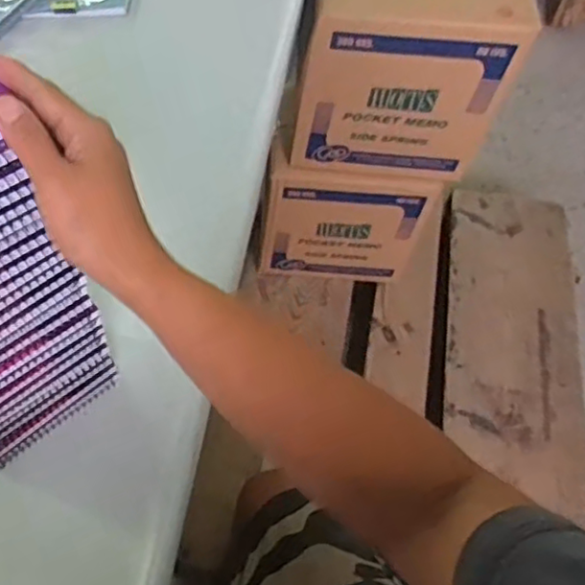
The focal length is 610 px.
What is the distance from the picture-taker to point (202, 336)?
0.321 metres

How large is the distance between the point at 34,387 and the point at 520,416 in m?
1.019

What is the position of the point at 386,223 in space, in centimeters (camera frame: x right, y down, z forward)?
(15.8, -12.9, 125.3)

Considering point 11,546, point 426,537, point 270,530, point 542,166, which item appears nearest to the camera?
point 426,537

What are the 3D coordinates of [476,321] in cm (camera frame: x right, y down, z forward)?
(34.9, 6.4, 137.0)

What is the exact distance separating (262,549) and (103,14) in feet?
2.356

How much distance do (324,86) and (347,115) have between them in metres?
0.069

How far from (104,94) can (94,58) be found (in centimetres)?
4.8

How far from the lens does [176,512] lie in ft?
1.541

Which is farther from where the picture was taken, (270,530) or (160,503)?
(270,530)

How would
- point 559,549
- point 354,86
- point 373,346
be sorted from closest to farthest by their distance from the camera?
point 559,549 < point 354,86 < point 373,346

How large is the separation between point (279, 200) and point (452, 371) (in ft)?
1.583

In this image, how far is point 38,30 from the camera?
780 millimetres

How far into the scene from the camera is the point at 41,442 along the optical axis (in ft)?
1.559

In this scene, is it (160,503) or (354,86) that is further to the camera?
(354,86)

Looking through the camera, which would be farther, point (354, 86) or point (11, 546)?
point (354, 86)

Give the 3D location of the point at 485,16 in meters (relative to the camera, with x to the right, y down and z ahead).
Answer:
(0.261, -0.401, 1.002)

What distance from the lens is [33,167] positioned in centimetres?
28.7

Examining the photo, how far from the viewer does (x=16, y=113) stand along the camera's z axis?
291 mm

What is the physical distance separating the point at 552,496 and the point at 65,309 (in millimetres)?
1028

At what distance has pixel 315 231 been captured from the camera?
1.271 metres

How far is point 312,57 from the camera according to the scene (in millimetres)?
988

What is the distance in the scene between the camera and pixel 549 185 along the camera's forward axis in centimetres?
190.8
